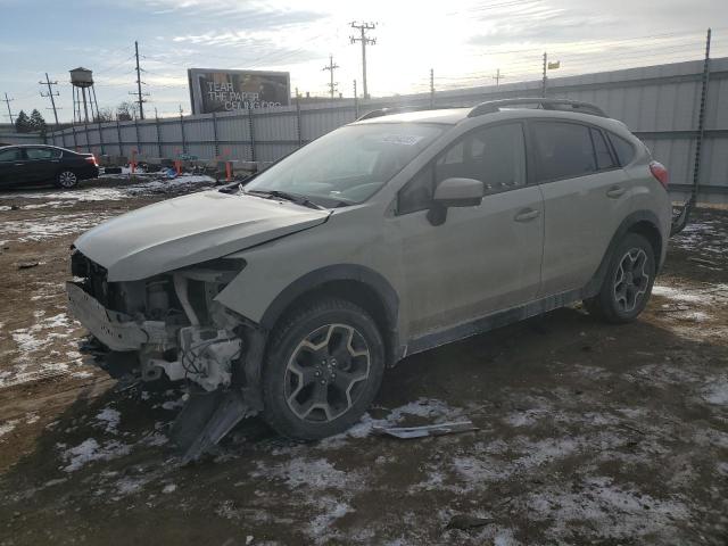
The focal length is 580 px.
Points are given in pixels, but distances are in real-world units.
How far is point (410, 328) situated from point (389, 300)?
28cm

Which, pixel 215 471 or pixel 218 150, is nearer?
pixel 215 471

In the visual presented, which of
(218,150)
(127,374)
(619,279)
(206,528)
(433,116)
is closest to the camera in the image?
(206,528)

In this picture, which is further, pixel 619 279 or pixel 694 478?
pixel 619 279

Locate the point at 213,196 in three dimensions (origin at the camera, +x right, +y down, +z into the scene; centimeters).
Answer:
(-107, -55, 417)

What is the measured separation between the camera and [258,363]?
3.04m

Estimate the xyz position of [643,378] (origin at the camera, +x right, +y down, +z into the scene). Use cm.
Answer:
(197, 74, 412)

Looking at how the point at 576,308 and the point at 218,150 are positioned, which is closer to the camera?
the point at 576,308

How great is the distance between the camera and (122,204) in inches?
608

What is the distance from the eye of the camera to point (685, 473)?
293 cm

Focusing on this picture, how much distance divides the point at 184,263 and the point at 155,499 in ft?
3.76

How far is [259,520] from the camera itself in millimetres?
2639

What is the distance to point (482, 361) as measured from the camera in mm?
4469

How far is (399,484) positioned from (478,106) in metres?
2.60

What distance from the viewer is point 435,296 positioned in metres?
3.64

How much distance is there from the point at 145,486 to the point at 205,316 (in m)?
0.89

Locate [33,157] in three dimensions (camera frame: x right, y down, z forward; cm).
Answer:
(-1091, -381, 1931)

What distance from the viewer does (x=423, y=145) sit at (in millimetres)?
3719

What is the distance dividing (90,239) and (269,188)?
48.0 inches

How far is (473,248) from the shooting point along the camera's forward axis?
3.76 meters

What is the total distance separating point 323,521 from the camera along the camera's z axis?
8.61 feet

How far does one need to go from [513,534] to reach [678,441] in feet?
4.40

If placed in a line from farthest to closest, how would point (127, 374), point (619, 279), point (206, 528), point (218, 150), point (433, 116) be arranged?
point (218, 150) → point (619, 279) → point (433, 116) → point (127, 374) → point (206, 528)
